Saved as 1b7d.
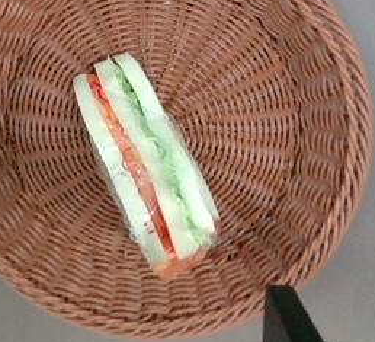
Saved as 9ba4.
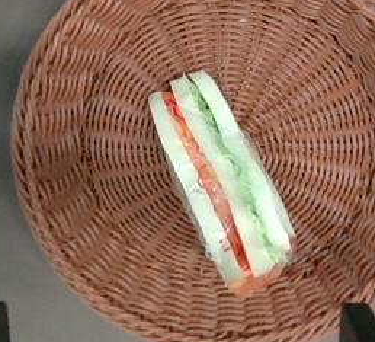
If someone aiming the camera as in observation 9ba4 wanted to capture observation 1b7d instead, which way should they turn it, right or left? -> right
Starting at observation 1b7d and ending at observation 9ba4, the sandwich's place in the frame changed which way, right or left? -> right
